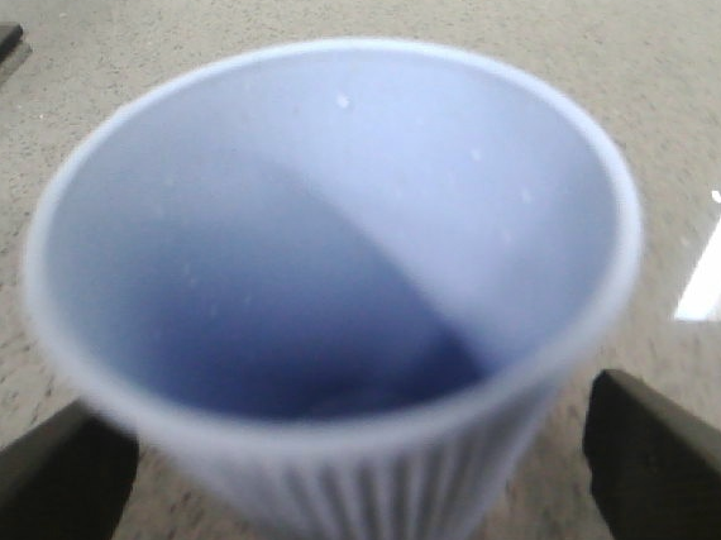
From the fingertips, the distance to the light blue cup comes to 4 cm.
